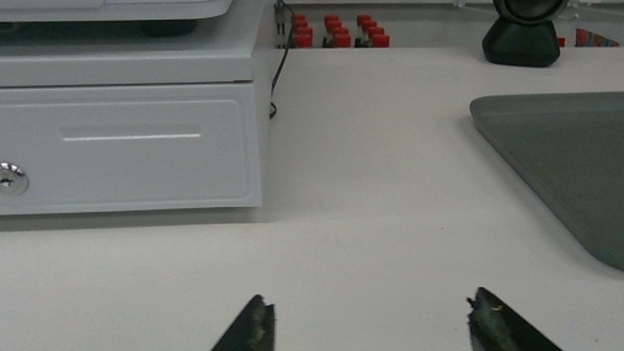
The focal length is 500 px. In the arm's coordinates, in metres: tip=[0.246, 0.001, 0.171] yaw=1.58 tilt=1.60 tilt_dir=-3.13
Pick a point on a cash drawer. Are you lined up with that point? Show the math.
Cash drawer: at (86, 143)
Where the gripper would land if lowered vertically: below the picture
Gap right in the picture ≈ -0.142 m
Gap up in the picture ≈ 0.186 m
Picture right, in the arm's axes = (cos(yaw), sin(yaw)) = (cos(1.58), sin(1.58)) = (-0.009, 1.000)
Picture up, in the arm's axes = (-sin(yaw), cos(yaw)) = (-1.000, -0.009)
Move = gap right × picture right + gap up × picture up = -0.142 × (-0.009, 1.000) + 0.186 × (-1.000, -0.009) = (-0.185, -0.144) m
Target = tip + move = (0.246, 0.001) + (-0.185, -0.144) = (0.061, -0.143) m
Length of the move = √((-0.185)² + (-0.144)²) = 0.234 m
Lined up (within 0.02 m)? 0.234 ≥ 0.02, so no
